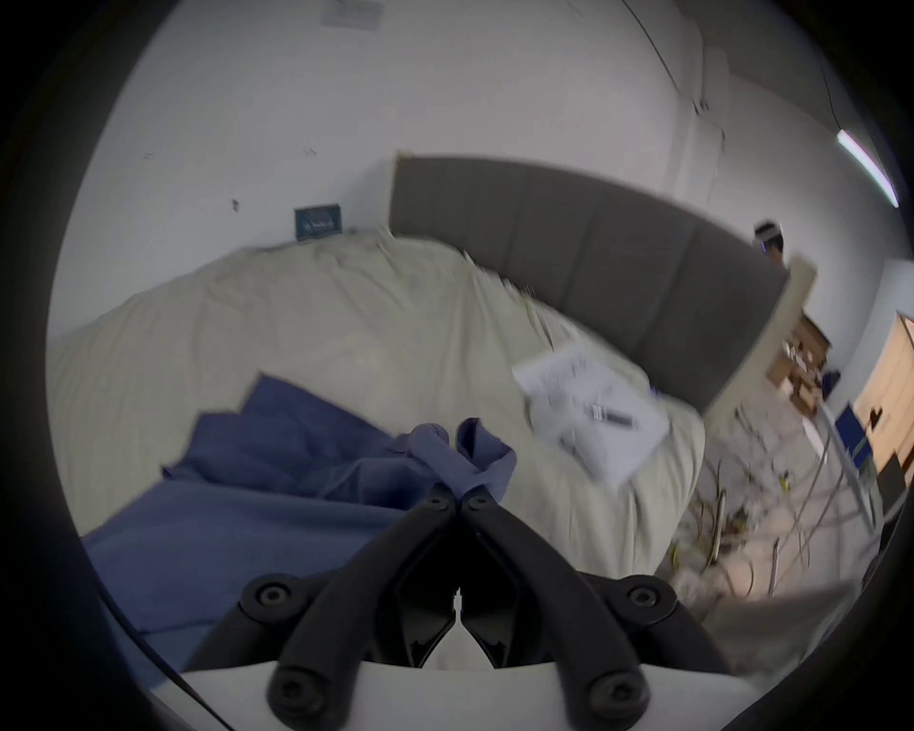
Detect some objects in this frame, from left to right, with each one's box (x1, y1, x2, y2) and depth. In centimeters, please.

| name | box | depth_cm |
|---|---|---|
| dark blue box | [294, 204, 342, 241] | 83.3 |
| gray upholstered headboard | [389, 157, 788, 413] | 28.8 |
| white paper sheet | [513, 343, 670, 488] | 27.5 |
| black marker | [589, 404, 636, 429] | 31.8 |

